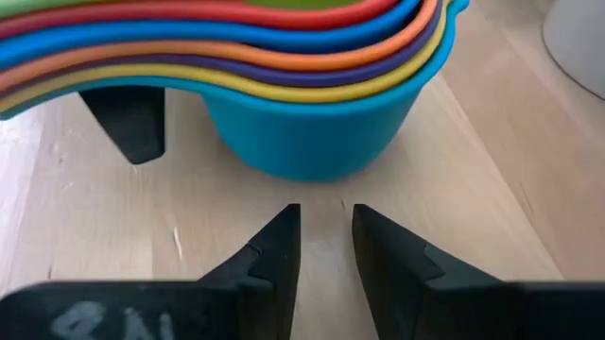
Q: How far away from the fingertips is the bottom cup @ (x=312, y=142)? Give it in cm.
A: About 3.4cm.
